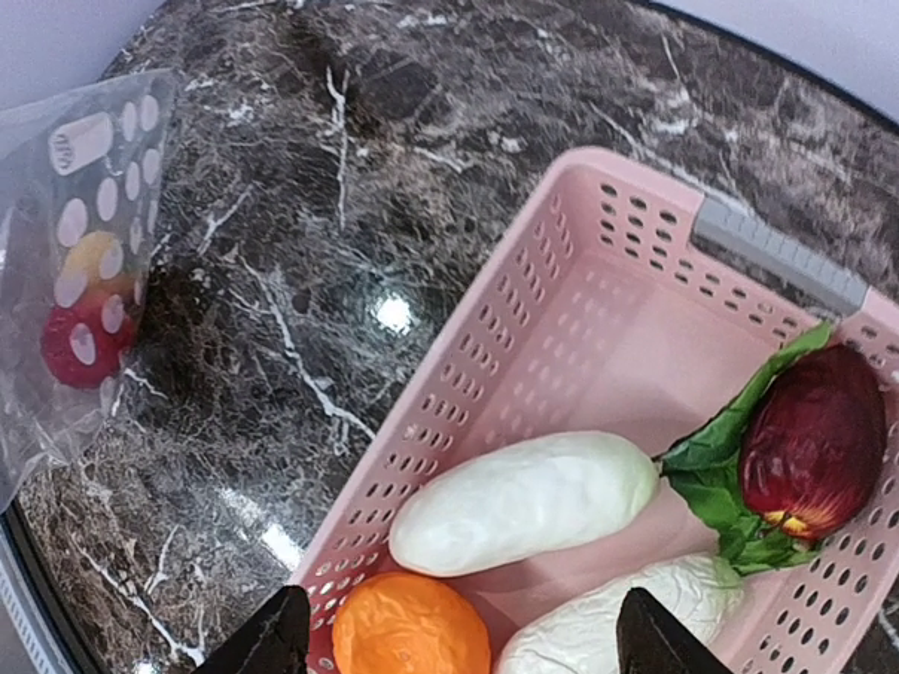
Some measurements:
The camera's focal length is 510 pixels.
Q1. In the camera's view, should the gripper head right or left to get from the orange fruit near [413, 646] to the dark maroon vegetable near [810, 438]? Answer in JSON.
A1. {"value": "right"}

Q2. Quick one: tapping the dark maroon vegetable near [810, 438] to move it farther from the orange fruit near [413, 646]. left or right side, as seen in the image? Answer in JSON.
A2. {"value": "left"}

